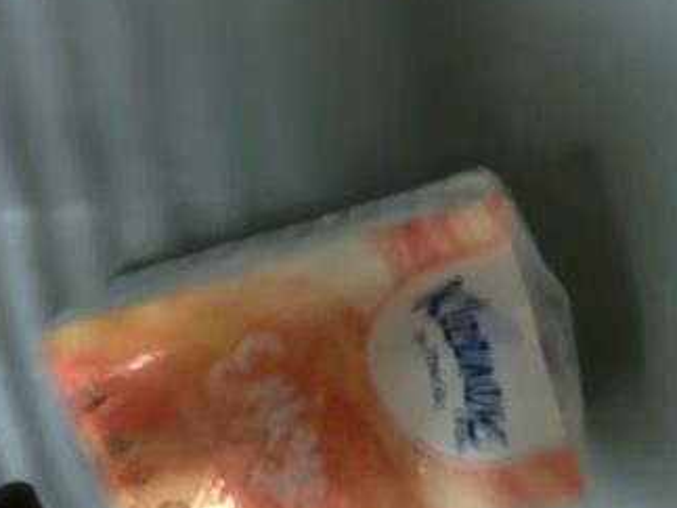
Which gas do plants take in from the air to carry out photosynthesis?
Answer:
Carbon dioxide
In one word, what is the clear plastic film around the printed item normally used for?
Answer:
Packaging
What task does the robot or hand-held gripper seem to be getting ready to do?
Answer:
Picking up an item
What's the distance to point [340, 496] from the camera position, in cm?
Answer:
about 10.5 cm
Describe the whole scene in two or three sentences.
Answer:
A plastic-wrapped package with an orange and red printed design lies at an angle on a dull grey-green surface. It has a white rounded label area with dark blue lettering, and the image is rather blurry. Soft ridges or folds show on the left side of the background, and a small dark shape pokes in at the bottom-left corner.
